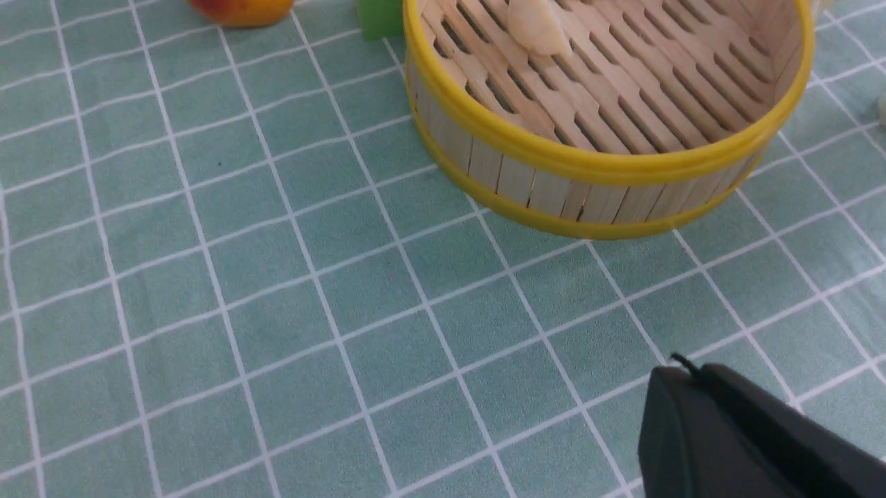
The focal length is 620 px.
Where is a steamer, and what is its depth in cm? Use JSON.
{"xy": [609, 162], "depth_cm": 29.1}
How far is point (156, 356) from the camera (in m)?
0.311
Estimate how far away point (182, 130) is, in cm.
37.8
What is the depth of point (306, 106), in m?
0.388
